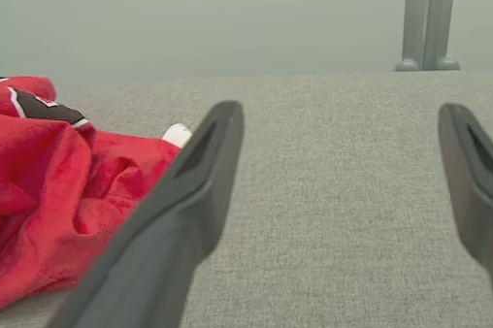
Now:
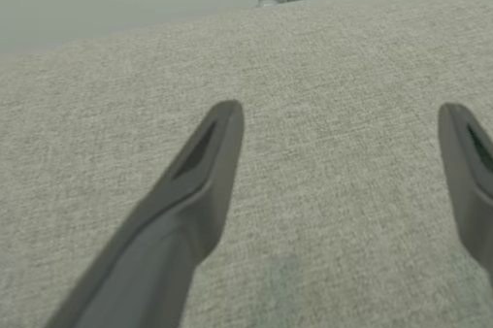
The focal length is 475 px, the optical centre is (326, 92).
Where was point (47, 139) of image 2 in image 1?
[323, 129]
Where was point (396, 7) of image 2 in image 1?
out of view
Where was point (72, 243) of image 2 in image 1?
[351, 174]
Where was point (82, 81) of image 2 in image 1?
[330, 103]
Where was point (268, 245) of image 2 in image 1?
[442, 191]
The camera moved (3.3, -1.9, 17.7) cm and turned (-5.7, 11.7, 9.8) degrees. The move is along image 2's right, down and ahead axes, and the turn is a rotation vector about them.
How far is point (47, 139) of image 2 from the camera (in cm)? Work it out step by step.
Match in image 1: (323, 129)
Lens distortion: small
With the camera's turn undone = (323, 129) rotated by (5.7, -11.7, -9.8) degrees = (228, 90)
Shift in x = 228 - 47 = 181 px
Pixels from centre = 228 - 326 = -98 px
Depth = (focal length × move right - pixels from centre × move ahead) / shift = (475 × 3.3 - (-98) × 17.7) / 181 = (1567.5 - (-1734.6)) / 181 = 3302.1 / 181 = 18.2 cm
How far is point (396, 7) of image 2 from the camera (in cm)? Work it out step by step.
Match in image 1: out of view, so can't triangulate
Estimated depth ≈ 27.3 cm
